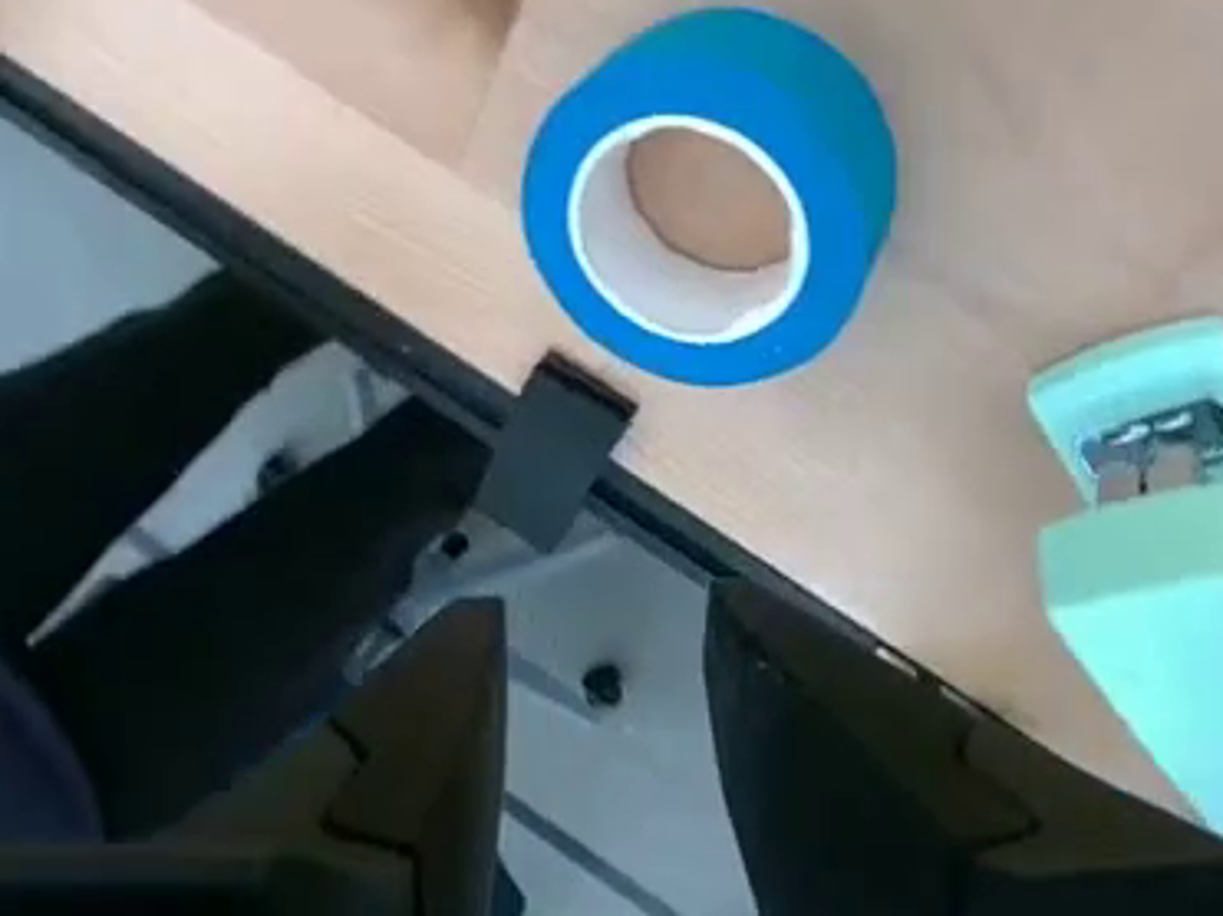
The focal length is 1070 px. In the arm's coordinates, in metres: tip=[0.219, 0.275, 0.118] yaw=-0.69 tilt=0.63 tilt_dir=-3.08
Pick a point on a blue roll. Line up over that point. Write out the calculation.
Blue roll: at (710, 189)
Spot straight below the gripper: (857, 175)
Offset right in the picture ≈ -0.028 m
Offset up in the picture ≈ -0.019 m
Picture right, in the arm's axes = (cos(yaw), sin(yaw)) = (cos(-0.69), sin(-0.69)) = (0.771, -0.637)
Picture up, in the arm's axes = (-sin(yaw), cos(yaw)) = (0.637, 0.771)
Move = offset right × picture right + offset up × picture up = -0.028 × (0.771, -0.637) + (-0.019) × (0.637, 0.771) = (-0.034, 0.003) m
New position = tip + move = (0.219, 0.275) + (-0.034, 0.003) = (0.185, 0.278) m
Length of the move = √((-0.034)² + 0.003²) = 0.034 m
Lined up before moving (within 0.02 m)? 0.034 ≥ 0.02, so no
